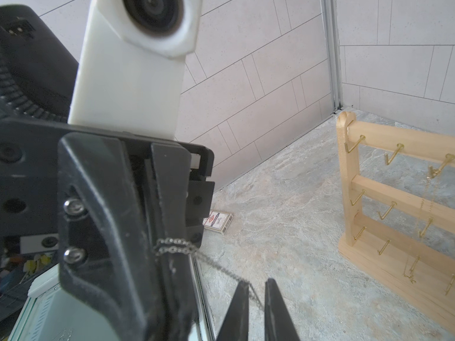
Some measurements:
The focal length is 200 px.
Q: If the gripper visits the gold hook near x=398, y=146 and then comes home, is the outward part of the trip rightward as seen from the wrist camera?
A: yes
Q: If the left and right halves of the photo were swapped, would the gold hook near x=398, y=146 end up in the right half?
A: no
